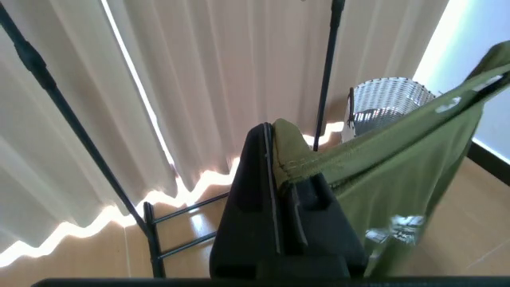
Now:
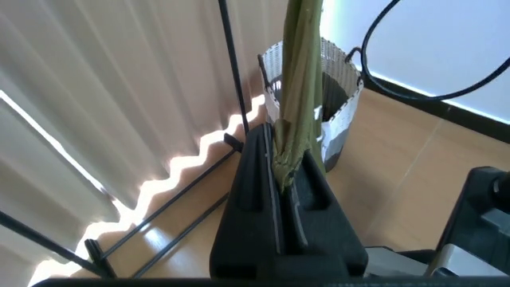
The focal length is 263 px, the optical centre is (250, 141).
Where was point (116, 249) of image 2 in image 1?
[165, 220]
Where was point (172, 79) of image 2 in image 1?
[262, 87]
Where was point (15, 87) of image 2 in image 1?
[142, 63]
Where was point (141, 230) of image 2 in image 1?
[189, 212]
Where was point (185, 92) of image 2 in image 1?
[269, 101]
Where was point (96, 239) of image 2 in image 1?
[152, 205]
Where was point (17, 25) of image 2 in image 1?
[161, 17]
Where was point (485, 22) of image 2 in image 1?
out of view
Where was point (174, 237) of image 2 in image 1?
[215, 229]
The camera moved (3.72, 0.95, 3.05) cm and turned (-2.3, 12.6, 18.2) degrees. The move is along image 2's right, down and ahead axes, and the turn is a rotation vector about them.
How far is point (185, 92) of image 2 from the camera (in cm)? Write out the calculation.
Match in image 1: (269, 101)
Lens distortion: small
Without the rotation = (269, 101) rotated by (2.3, -12.6, -18.2) degrees = (196, 95)
Shift in x = 196 - 185 = 11 px
Pixels from centre = 196 - 250 = -54 px
Depth = (focal length * move right - pixels from centre * move ahead) / shift = (263 * 3.72 - (-54) * 3.05) / 11 = (978.36 - (-164.7)) / 11 = 1143.06 / 11 = 103.9 cm
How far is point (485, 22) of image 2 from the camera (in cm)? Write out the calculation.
Match in image 1: out of view, so can't triangulate
Depth by eye ~ 100.5 cm
